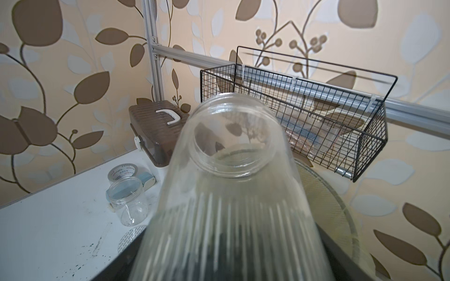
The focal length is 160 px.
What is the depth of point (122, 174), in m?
0.633
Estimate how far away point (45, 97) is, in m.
0.547
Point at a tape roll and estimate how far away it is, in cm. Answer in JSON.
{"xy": [125, 170], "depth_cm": 63.8}
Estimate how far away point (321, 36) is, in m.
0.358
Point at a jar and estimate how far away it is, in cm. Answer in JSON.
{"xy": [125, 191], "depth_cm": 49.0}
